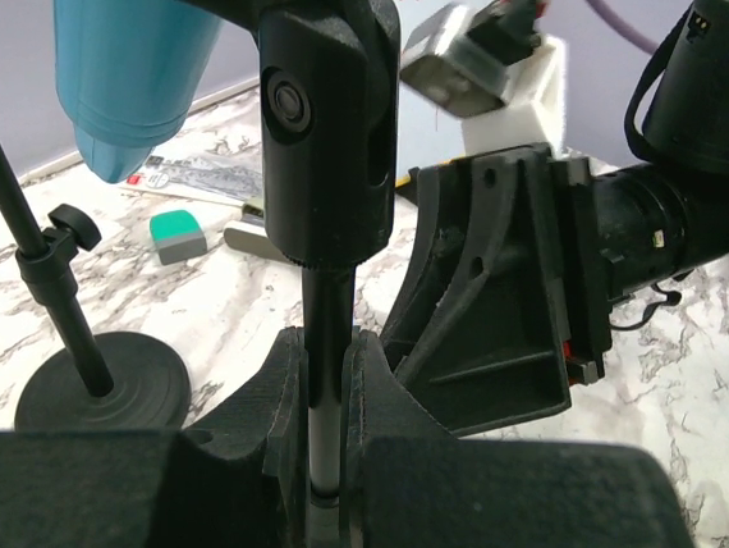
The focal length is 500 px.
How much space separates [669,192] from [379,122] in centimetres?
18.2

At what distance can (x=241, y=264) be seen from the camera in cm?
46.4

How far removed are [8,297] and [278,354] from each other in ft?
1.322

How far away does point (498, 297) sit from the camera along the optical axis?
18.9 centimetres

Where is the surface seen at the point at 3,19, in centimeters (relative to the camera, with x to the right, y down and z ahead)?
(-33.8, -23.8, 46.1)

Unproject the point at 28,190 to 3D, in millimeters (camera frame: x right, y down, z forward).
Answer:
(-348, -87, 509)

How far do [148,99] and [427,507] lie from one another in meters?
0.097

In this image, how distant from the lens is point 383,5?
78mm

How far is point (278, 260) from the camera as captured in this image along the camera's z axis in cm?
47.0

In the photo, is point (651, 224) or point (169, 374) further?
point (169, 374)

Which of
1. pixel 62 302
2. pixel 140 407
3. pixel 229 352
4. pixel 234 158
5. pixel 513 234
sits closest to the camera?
pixel 513 234

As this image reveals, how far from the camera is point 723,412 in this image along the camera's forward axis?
1.318ft

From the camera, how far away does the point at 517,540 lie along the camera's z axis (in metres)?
0.030

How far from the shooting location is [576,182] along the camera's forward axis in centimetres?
17.5

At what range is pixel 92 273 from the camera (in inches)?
17.21

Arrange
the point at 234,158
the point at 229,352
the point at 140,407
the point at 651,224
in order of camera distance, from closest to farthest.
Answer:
1. the point at 651,224
2. the point at 140,407
3. the point at 229,352
4. the point at 234,158

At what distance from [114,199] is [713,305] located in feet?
2.001

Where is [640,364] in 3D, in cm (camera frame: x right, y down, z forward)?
(23.6, 7.7, 42.9)

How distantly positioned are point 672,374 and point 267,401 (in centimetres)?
44.0

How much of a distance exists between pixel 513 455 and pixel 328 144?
0.192ft

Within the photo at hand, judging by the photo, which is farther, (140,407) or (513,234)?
(140,407)

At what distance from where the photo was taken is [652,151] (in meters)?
0.219

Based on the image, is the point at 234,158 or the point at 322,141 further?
the point at 234,158
